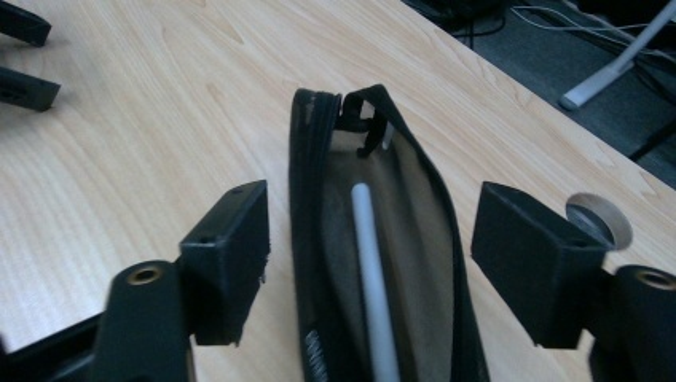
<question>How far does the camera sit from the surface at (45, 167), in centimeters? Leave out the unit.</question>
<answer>22.9</answer>
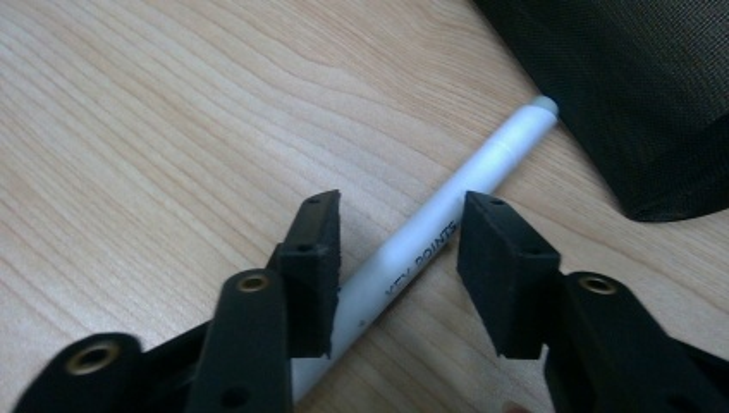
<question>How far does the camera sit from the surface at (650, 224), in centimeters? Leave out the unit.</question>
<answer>11.5</answer>
